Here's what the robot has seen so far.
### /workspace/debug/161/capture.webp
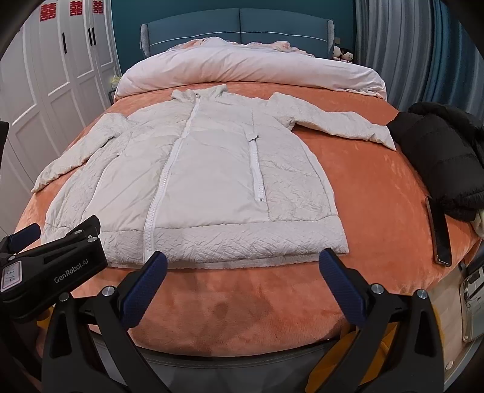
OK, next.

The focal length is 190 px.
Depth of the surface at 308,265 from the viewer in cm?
I'd say 19.2 centimetres.

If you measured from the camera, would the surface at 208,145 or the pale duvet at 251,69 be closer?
Looks like the surface at 208,145.

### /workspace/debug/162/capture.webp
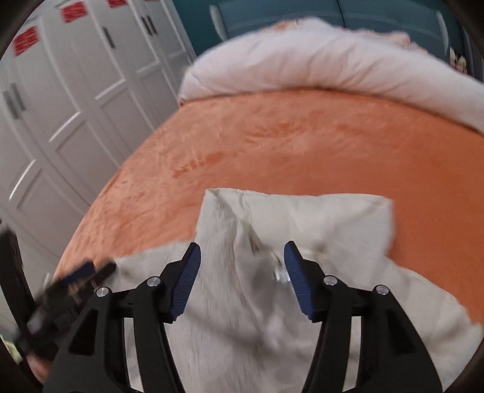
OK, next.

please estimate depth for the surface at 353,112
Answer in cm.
It's roughly 37.1 centimetres from the lens.

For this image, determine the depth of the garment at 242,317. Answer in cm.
It's roughly 13.0 centimetres from the lens.

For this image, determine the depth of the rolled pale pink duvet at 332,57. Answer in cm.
Looks like 37.8 centimetres.

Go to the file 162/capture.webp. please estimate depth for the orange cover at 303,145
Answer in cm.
Roughly 33.7 centimetres.

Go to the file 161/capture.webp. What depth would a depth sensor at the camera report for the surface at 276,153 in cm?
Somewhere near 27.0 centimetres.

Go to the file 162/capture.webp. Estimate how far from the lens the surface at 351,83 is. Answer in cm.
About 40.5 centimetres.

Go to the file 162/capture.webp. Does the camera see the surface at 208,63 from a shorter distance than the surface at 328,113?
nope

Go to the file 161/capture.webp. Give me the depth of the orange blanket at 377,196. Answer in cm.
Roughly 25.7 centimetres.

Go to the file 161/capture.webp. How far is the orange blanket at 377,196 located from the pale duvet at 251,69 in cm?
Roughly 87.1 centimetres.

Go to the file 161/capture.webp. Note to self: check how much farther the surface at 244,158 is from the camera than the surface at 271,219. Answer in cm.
6.8 centimetres farther.

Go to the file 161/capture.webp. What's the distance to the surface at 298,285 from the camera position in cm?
Its depth is about 17.8 centimetres.

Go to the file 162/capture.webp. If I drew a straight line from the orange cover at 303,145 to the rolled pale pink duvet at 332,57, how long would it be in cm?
Just about 33.9 centimetres.

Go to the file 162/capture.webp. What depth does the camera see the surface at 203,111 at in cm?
Maybe 62.2 centimetres.

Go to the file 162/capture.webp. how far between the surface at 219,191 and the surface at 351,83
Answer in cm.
Around 50.9 centimetres.

